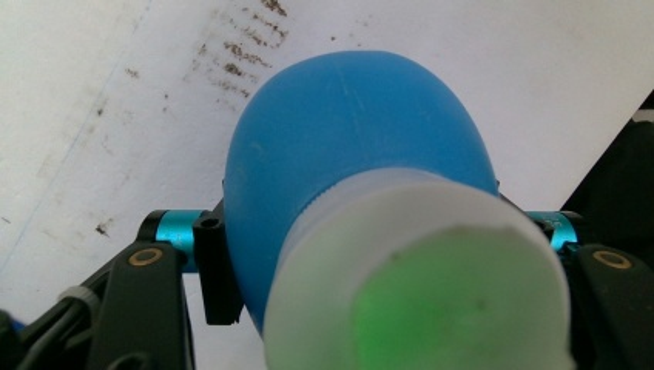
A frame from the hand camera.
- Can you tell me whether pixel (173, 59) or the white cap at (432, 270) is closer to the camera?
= white cap at (432, 270)
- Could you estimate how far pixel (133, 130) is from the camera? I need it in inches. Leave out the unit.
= 8.2
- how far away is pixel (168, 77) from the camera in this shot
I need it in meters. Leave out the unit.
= 0.205
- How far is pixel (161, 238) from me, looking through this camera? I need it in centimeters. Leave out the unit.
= 8.5
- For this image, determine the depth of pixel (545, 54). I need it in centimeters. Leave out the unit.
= 21.9
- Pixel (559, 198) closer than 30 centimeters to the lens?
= Yes.
